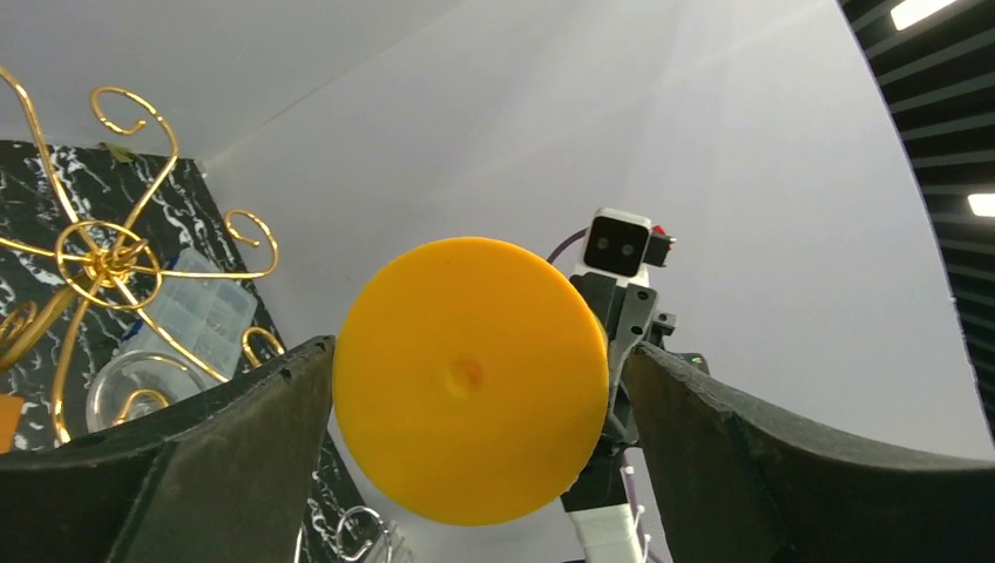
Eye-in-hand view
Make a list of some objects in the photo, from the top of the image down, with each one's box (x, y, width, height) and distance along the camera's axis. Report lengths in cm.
- clear plastic box: [119, 247, 138, 131], 70.8 cm
- clear glass bowl: [86, 350, 122, 83], 59.6 cm

